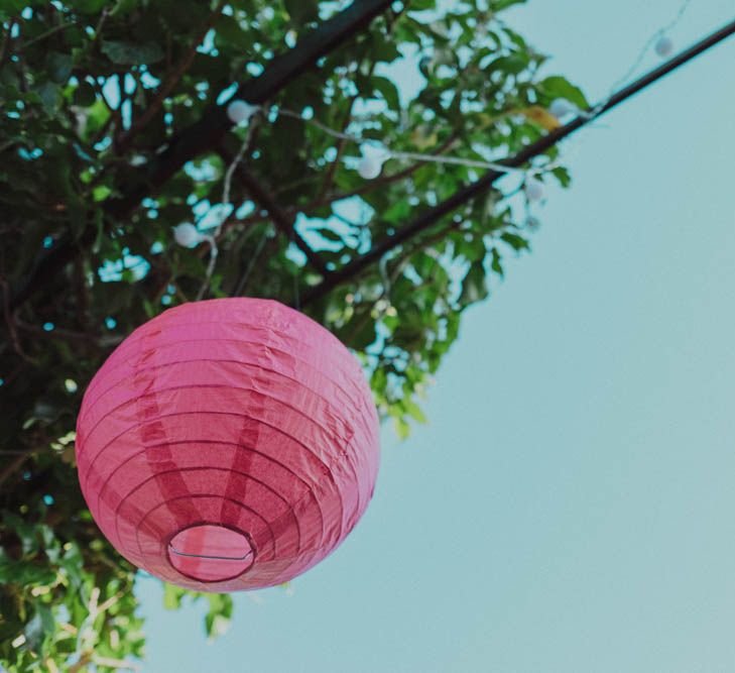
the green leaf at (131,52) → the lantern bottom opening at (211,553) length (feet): 2.4
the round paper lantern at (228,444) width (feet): 1.0
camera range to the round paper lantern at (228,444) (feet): 5.0
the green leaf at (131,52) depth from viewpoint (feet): 6.8
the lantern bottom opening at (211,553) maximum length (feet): 0.3
